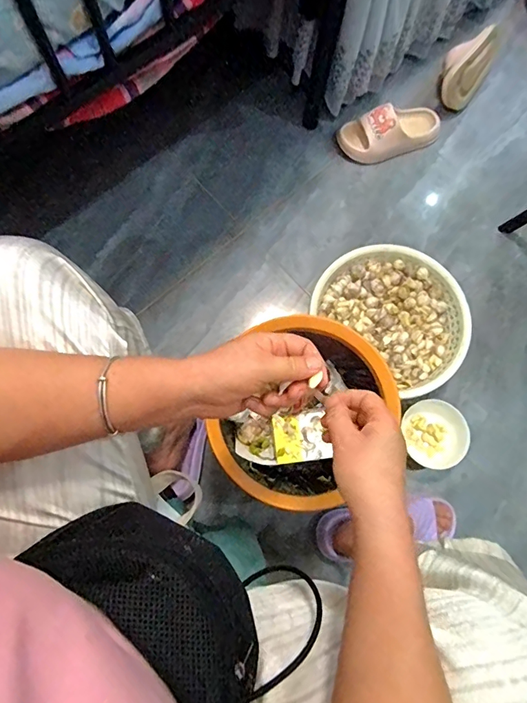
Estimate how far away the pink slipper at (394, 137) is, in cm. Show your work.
Opposite edges: (338, 147), (437, 114)
Physical size across the view ≈ 23.8 cm
Size in the image = √((437 − 338)² + (147 − 114)²) = 104 px
Focal length ≈ 440 px
Depth = focal length × physical size / size in the image = 440 × 23.8 / 104 = 100.7 cm
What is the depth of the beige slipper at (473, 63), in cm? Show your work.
Opposite edges: (494, 24), (445, 108)
Physical size across the view ≈ 22.7 cm
Size in the image = √((494 − 445)² + (108 − 24)²) = 97 px
Depth = focal length × physical size / size in the image = 440 × 22.7 / 97 = 103.0 cm
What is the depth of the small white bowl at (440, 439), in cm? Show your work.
Opposite edges: (436, 399), (436, 470)
Physical size across the view ≈ 13.3 cm
Size in the image = 470 − 399 = 71 px
Depth = focal length × physical size / size in the image = 440 × 13.3 / 71 = 82.4 cm
